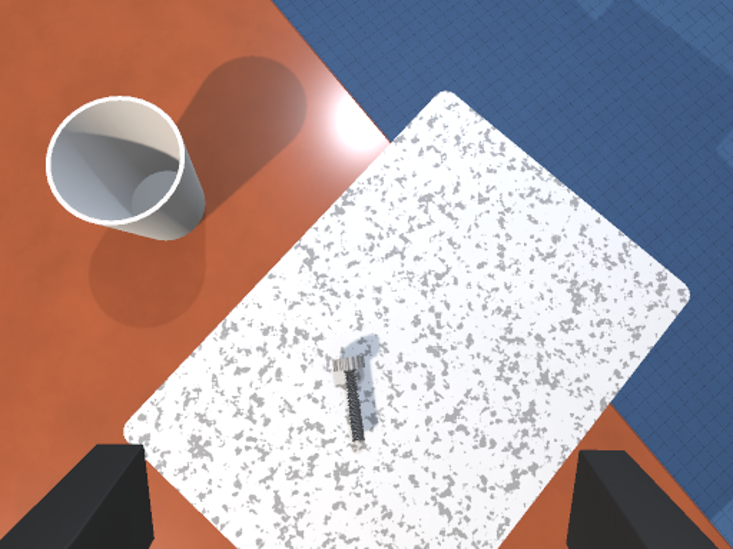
the cup @ (125, 169) camera range = 39.1 cm
depth at the bolt @ (352, 392) = 38.0 cm
the bolt @ (352, 392) to point (431, 388) dist = 6.3 cm
measured depth of point (175, 132) = 32.7 cm
distance between point (633, 215) and the cup @ (125, 169) = 119.8 cm
